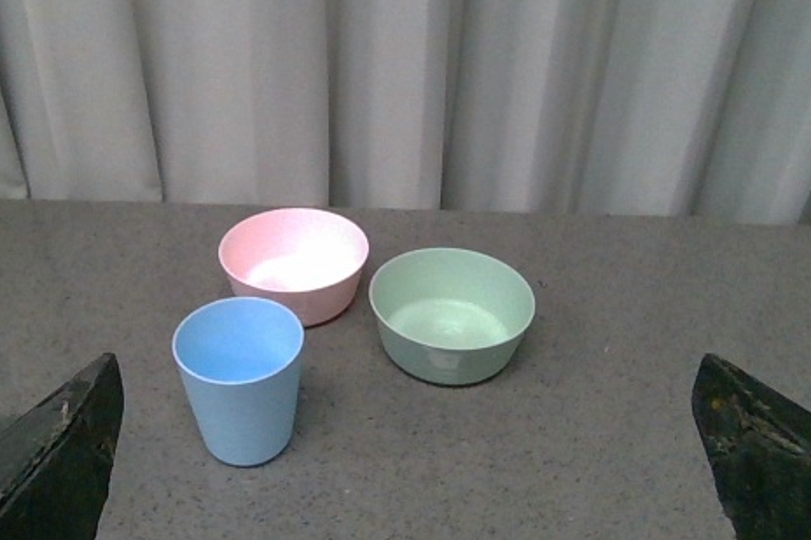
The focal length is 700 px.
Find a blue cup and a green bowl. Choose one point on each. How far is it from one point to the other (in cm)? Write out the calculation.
Blue cup: at (236, 348), depth ≈ 45.3 cm
Green bowl: at (453, 308), depth ≈ 55.2 cm
Offset across the image ≈ 15.8 cm
Depth offset = 55.2 - 45.3 = 9.9 cm
Total distance = √(offset across the image² + depth offset²) = √(15.8² + 9.9²) = 18.6 cm
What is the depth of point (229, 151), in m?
0.688
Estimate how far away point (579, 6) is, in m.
0.617
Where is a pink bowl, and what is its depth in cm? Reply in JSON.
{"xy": [298, 259], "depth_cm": 60.9}
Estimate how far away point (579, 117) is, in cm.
69.9
